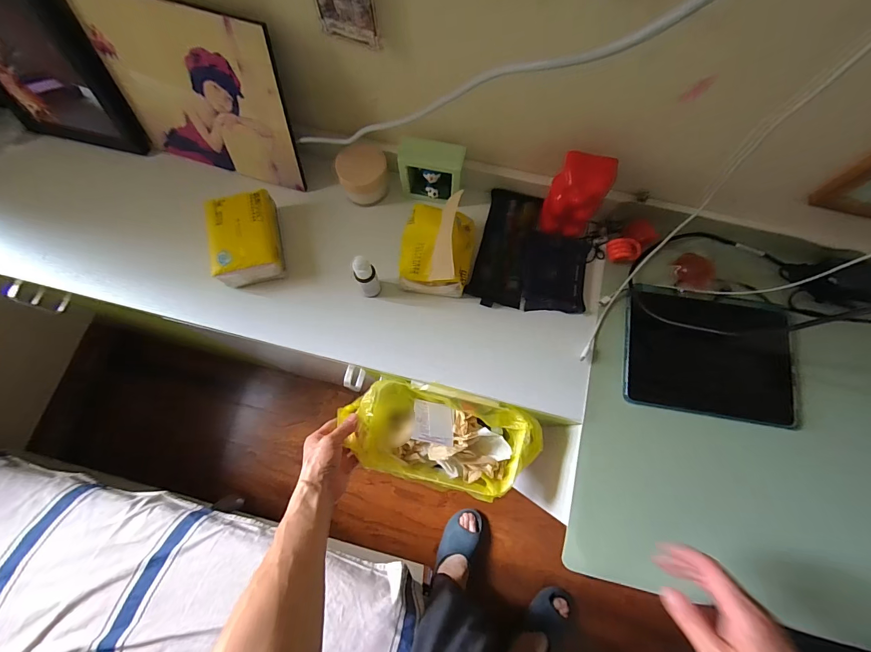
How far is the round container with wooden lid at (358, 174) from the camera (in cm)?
63.4
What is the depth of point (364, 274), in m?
0.55
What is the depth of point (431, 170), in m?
0.59
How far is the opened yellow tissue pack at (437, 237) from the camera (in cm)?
56.9
